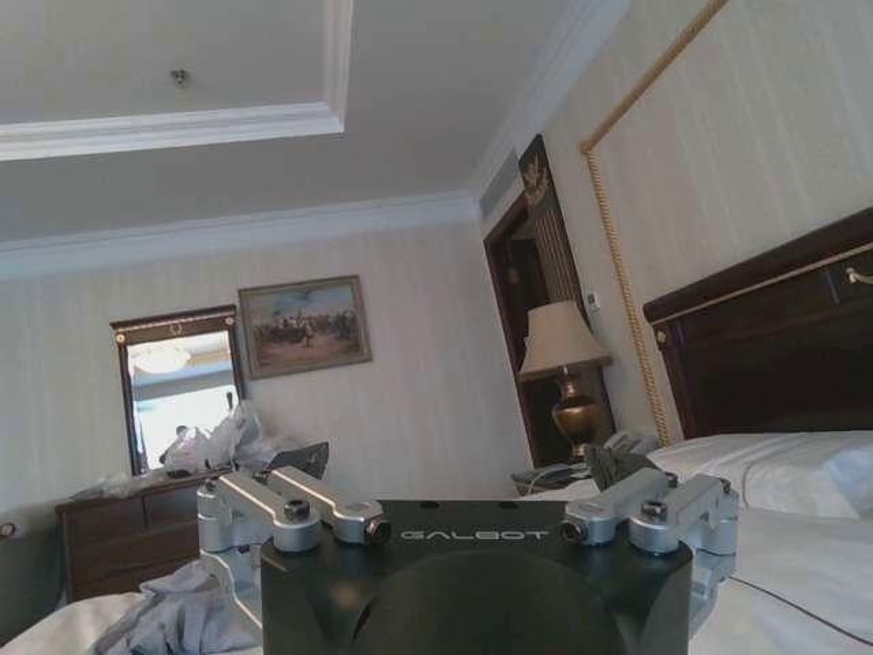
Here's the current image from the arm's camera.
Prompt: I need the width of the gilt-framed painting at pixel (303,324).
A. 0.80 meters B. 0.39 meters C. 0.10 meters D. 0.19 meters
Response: A

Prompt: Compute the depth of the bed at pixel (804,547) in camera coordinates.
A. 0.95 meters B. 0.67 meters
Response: B

